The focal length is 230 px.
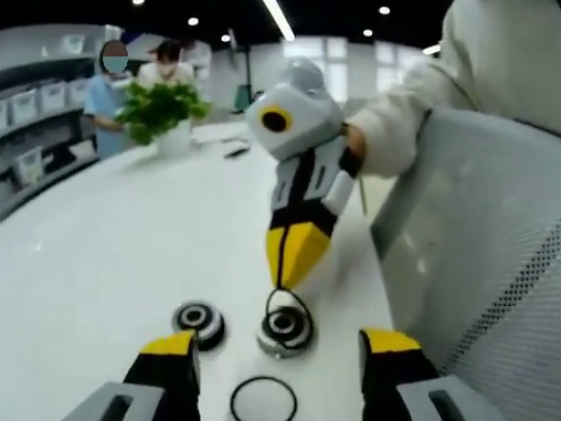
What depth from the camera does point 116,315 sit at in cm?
17.2

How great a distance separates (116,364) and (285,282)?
160 mm

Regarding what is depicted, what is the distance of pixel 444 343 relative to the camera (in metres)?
0.13

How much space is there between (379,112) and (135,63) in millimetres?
3359

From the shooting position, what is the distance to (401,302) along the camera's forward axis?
0.724 ft

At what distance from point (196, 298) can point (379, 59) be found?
5167mm

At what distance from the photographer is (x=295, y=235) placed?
167mm

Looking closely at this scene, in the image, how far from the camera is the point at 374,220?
323 millimetres

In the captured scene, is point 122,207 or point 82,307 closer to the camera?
point 82,307

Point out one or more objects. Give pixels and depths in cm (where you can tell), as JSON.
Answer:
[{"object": "potted plant", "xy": [160, 113], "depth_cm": 67.4}, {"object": "thin black rubber ring", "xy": [264, 403]}]

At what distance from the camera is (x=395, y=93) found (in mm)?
257

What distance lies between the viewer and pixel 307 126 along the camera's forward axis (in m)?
0.19

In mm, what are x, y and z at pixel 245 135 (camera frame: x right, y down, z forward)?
(-166, -364, 1084)

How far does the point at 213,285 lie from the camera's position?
220 mm

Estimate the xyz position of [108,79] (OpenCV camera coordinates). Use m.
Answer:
(-1.092, -0.874, 1.030)

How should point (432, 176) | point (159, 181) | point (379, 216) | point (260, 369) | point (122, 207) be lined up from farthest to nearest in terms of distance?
1. point (159, 181)
2. point (122, 207)
3. point (379, 216)
4. point (432, 176)
5. point (260, 369)

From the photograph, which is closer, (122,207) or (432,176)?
(432,176)

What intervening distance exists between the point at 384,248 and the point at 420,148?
0.14m
